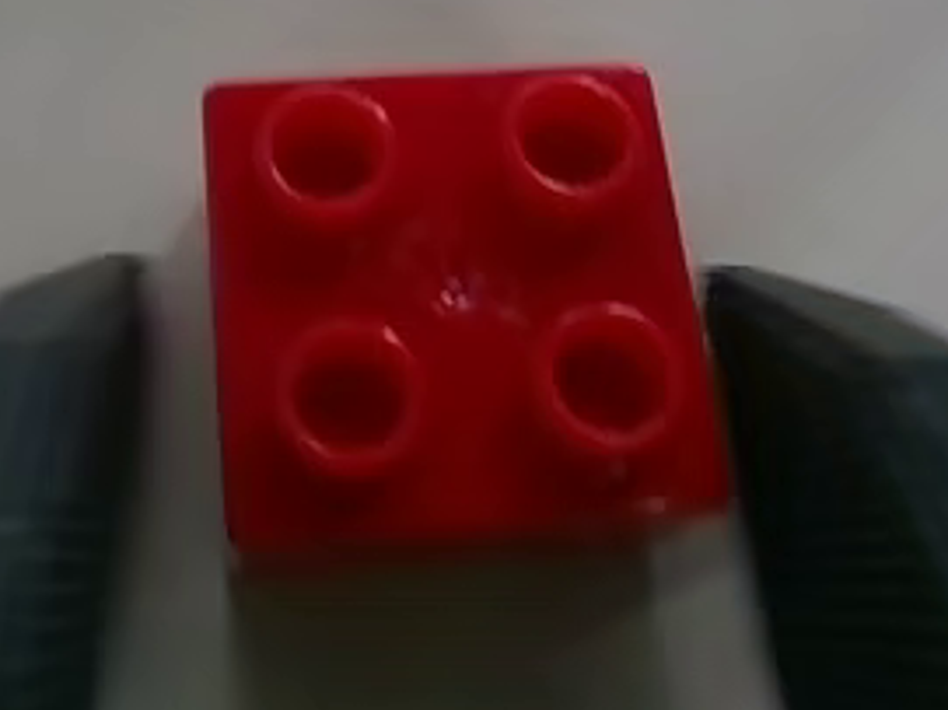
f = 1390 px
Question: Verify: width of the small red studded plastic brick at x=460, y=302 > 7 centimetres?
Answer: no

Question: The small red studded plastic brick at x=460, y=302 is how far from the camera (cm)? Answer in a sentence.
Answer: The small red studded plastic brick at x=460, y=302 lies at roughly 9.2 centimetres from the camera.

